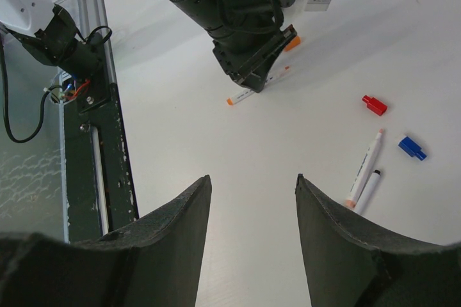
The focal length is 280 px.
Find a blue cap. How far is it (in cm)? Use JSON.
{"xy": [408, 146], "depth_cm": 33.6}
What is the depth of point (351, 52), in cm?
42.1
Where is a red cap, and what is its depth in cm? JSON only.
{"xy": [378, 108], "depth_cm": 36.5}
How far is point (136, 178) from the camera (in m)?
0.442
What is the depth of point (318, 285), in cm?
10.0
